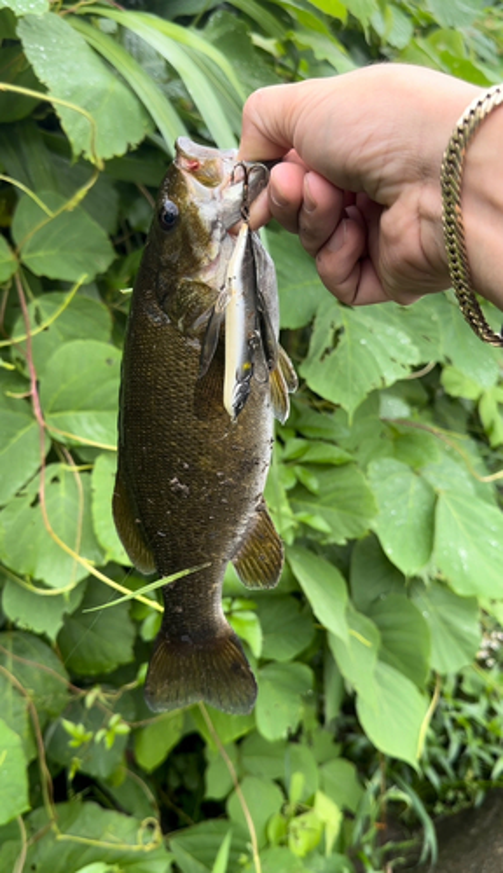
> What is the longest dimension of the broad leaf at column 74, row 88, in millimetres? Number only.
100
